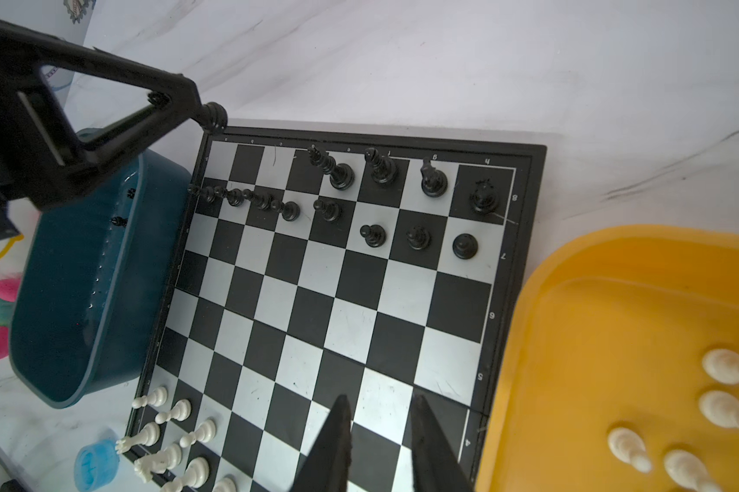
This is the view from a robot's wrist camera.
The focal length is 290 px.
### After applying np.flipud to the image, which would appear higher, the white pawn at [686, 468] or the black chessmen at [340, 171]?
The white pawn

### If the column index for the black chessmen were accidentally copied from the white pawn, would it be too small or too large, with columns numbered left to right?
Too large

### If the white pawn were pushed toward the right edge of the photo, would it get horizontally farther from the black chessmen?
Yes

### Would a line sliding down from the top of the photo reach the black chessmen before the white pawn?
Yes

